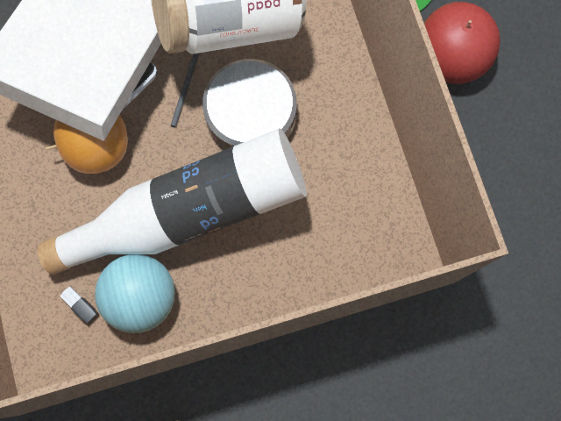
> What's the front-to-back distance from the bottle at (186, 203) to the point at (346, 96), relative to the camera? Round it.
4 inches
> Quick one: depth of the ball at (134, 293)? Round it.
24 inches
> What's the camera depth reading for the can at (248, 102)? Round it.
27 inches
